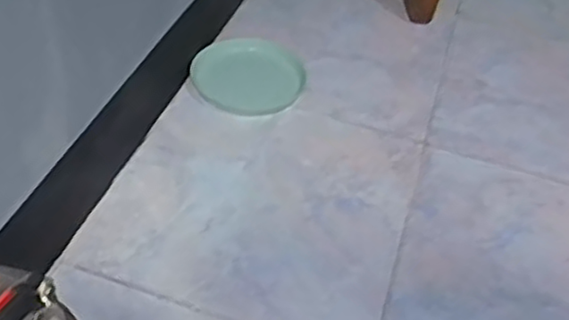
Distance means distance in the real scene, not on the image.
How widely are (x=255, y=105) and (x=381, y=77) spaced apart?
0.228 m

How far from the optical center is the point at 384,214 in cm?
92.1

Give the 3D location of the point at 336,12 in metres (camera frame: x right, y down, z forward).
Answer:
(0.097, -0.277, 1.266)

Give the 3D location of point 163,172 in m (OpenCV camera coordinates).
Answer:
(-0.168, 0.017, 0.947)

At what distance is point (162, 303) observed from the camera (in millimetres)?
793

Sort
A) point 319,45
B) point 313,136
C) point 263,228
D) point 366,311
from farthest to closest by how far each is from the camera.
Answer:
1. point 319,45
2. point 313,136
3. point 263,228
4. point 366,311

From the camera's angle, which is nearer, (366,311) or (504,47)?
(366,311)

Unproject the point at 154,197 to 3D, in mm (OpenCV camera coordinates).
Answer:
(-174, 49, 906)

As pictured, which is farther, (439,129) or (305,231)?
(439,129)

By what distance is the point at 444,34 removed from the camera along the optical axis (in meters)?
1.264

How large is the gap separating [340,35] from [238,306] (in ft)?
1.947

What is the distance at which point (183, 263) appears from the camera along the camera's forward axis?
82.3cm

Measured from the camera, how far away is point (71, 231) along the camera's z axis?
2.708 ft

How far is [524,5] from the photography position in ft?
4.314

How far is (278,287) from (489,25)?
29.10 inches

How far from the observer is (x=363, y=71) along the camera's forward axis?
1127 millimetres

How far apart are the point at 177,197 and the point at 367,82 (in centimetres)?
38.8

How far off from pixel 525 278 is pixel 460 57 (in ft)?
1.537

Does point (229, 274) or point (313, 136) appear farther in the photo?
point (313, 136)

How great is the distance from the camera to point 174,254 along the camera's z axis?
32.76 inches

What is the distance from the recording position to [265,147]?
989mm

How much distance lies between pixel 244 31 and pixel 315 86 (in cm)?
19.6

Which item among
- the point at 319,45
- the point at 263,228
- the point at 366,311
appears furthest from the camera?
the point at 319,45
